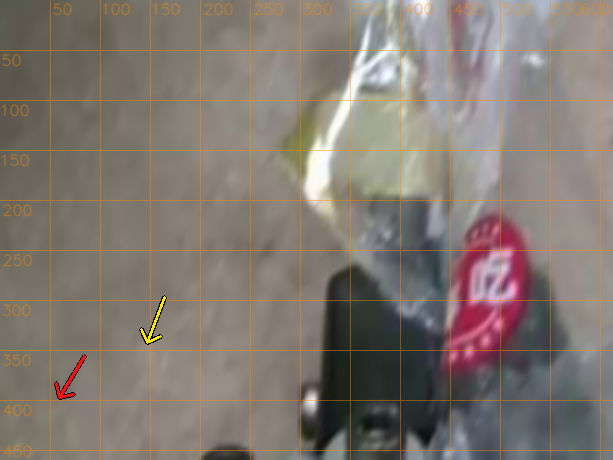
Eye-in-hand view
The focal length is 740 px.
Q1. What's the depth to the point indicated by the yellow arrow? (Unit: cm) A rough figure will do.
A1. 13 cm

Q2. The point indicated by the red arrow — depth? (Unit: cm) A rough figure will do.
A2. 13 cm

